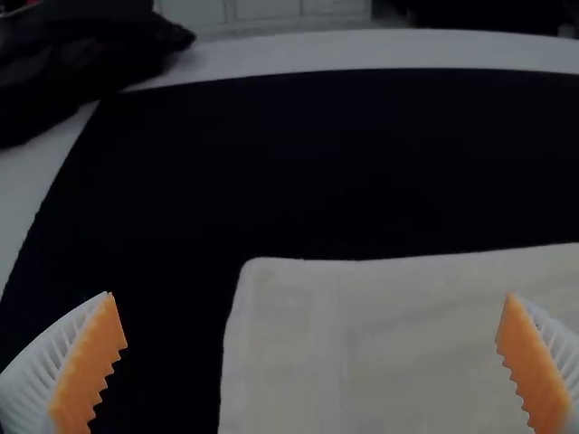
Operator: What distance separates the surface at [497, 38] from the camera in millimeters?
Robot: 948
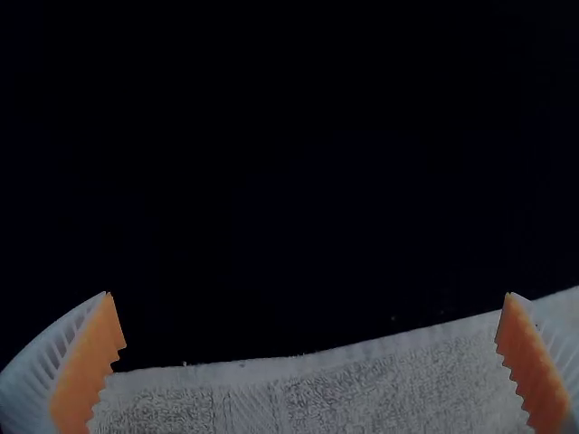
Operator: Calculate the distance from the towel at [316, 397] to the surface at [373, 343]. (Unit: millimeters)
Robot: 32
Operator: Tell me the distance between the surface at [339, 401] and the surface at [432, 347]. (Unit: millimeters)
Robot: 47
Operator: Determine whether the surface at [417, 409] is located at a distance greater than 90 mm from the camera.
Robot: yes
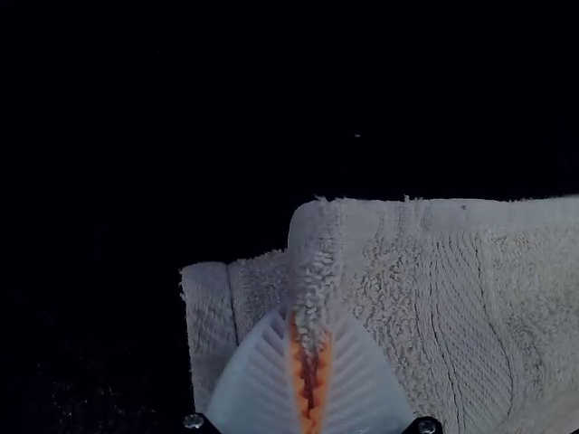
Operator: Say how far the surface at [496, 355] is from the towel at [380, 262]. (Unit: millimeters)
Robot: 53
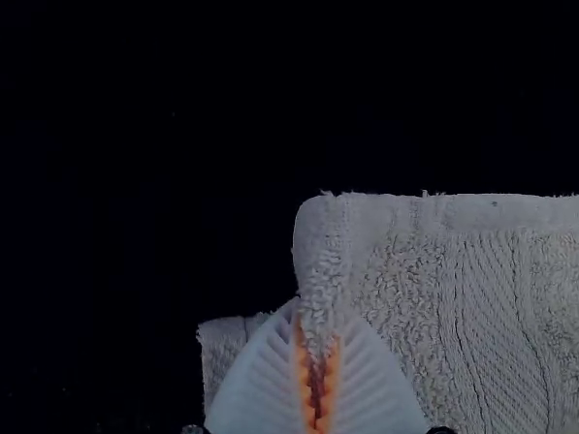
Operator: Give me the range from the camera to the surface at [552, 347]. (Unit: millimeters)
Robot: 150
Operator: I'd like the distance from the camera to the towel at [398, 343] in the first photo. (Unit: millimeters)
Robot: 355
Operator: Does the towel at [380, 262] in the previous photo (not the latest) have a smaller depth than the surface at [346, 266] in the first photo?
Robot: yes
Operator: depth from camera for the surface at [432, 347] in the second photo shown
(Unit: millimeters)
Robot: 196
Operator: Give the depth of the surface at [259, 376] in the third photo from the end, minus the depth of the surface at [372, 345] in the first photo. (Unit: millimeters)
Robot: -183
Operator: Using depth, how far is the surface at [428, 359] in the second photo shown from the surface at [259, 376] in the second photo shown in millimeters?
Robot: 69
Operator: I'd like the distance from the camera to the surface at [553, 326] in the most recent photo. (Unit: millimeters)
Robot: 153
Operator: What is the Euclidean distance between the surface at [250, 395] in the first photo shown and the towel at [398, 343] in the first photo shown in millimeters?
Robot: 114
